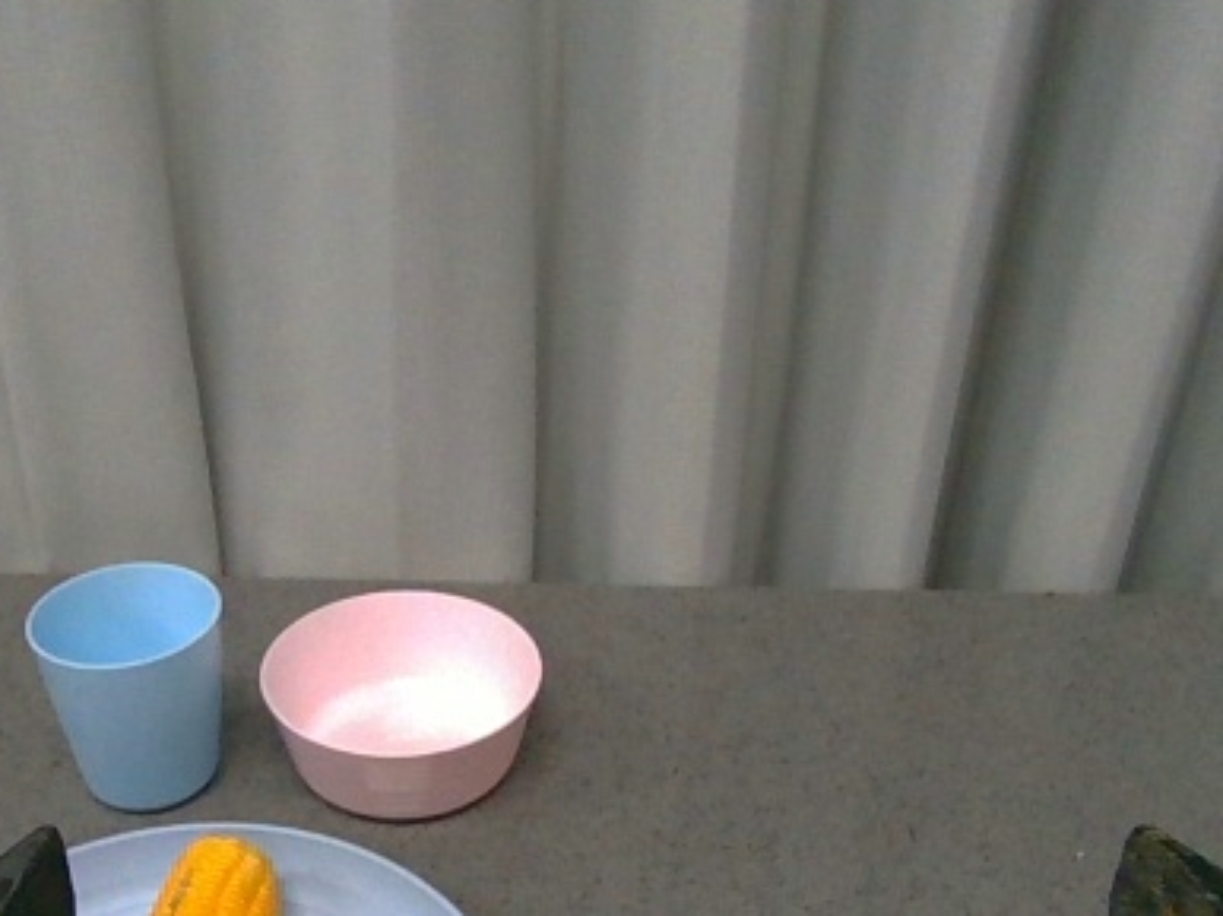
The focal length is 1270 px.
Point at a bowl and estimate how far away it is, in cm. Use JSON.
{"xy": [403, 689], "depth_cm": 58.8}
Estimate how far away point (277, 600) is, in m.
0.678
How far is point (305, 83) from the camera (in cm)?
56.0
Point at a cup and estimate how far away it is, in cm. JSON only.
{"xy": [121, 610], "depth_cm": 53.8}
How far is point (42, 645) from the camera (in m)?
0.503
